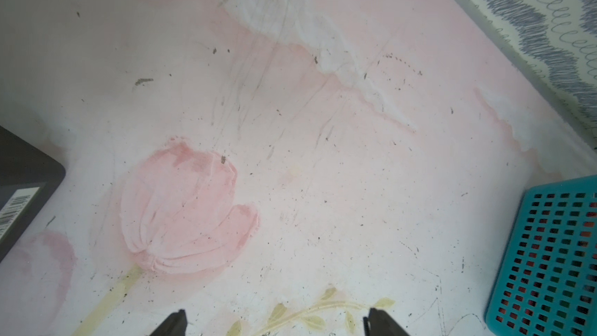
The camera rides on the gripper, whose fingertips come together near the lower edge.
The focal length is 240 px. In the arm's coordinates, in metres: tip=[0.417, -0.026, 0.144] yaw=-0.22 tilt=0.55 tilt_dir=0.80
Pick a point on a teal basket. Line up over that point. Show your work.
Teal basket: at (550, 310)
Going straight down, the gripper lands at: (235, 250)
Gap right in the image ≈ 0.345 m
Gap up in the image ≈ -0.078 m
Image right, in the arm's axes = (cos(yaw), sin(yaw)) = (cos(-0.22), sin(-0.22)) = (0.976, -0.218)
Image up, in the arm's axes = (-sin(yaw), cos(yaw)) = (0.218, 0.976)
Move = gap right × image right + gap up × image up = 0.345 × (0.976, -0.218) + (-0.078) × (0.218, 0.976) = (0.320, -0.151) m
Goal = tip + move = (0.417, -0.026) + (0.320, -0.151) = (0.737, -0.177) m
Length of the move = √(0.320² + (-0.151)²) = 0.354 m
Lined up already (within 0.02 m)? 0.354 ≥ 0.02, so no
